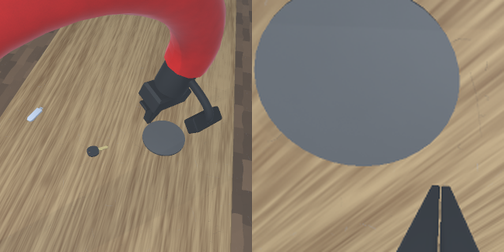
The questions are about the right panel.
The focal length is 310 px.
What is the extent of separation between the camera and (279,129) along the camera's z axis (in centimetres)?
16.9

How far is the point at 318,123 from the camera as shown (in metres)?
0.167

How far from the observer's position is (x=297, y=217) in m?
0.212

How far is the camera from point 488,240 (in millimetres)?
238

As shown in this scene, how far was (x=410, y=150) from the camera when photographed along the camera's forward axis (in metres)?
0.178

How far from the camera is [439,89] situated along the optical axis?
0.156 metres

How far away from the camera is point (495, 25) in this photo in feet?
0.465

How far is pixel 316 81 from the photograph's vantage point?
0.505 feet

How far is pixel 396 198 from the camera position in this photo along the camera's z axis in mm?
205
